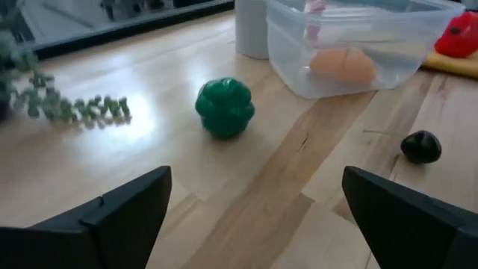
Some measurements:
Turn the image a quarter turn anticlockwise: which of the green toy pepper at x=223, y=107 or the tupperware is then nearer the right-hand edge?
[A] the green toy pepper
[B] the tupperware
A

If this photo were flipped left to right, would the tupperware appear to the right or left of the green toy pepper at x=223, y=107?
[A] right
[B] left
B

Filling the blank in 'the green toy pepper at x=223, y=107 is to the ___ of the tupperware', which word makes it false, left or right?
[A] right
[B] left
A

